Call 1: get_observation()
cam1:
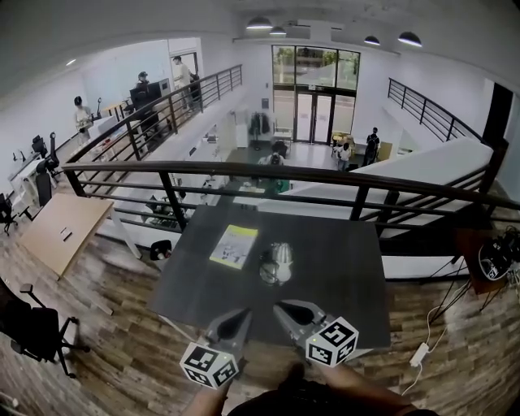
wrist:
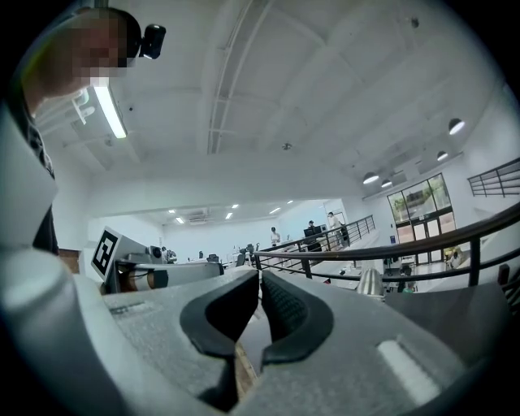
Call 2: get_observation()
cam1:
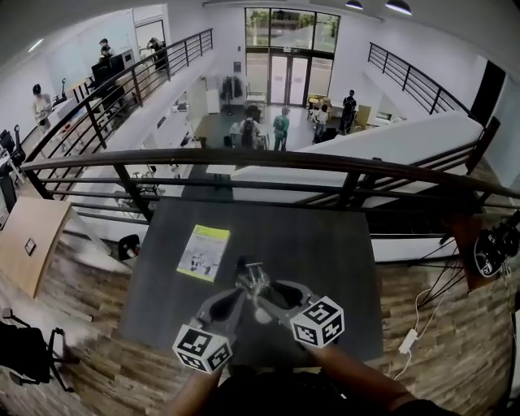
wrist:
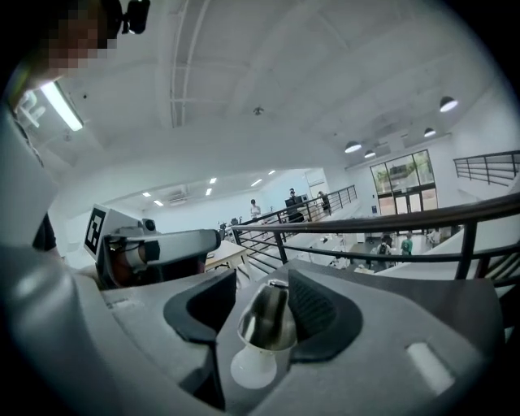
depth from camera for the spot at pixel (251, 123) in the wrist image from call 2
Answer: I'd estimate 2.83 metres.
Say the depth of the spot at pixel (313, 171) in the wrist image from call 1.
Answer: About 3.88 metres.
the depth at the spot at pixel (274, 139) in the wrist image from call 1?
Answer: Its depth is about 2.96 metres.
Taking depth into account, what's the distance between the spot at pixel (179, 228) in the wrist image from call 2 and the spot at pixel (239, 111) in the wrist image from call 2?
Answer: roughly 5.31 metres
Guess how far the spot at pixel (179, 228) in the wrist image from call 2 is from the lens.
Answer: 5.08 metres from the camera.
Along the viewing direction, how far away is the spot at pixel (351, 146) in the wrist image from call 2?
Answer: Around 2.84 metres.
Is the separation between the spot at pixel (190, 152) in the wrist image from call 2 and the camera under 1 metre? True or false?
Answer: False
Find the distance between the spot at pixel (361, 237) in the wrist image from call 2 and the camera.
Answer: The camera is 5.91 metres from the spot at pixel (361, 237) in the wrist image from call 2.
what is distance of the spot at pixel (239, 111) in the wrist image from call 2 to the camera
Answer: Somewhere near 2.40 metres.
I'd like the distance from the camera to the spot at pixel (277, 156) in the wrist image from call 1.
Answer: About 3.36 metres from the camera.
